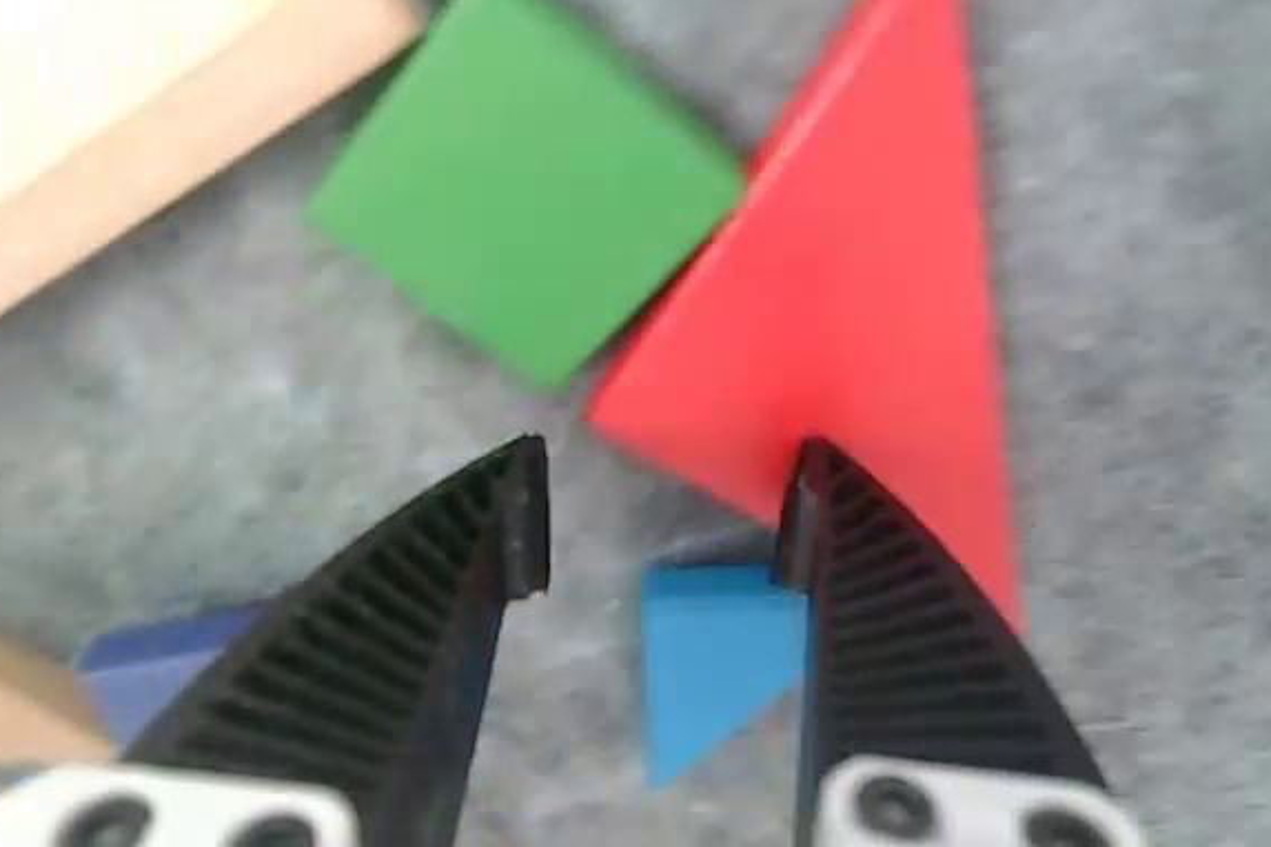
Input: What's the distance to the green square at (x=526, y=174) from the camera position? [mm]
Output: The camera is 106 millimeters from the green square at (x=526, y=174).
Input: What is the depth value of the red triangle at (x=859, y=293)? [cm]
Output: 11.6 centimeters.
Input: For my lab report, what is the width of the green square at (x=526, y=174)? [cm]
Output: It measures about 3.6 centimeters.
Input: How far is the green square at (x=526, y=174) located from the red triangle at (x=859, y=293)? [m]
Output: About 0.041 meters, straight-line.
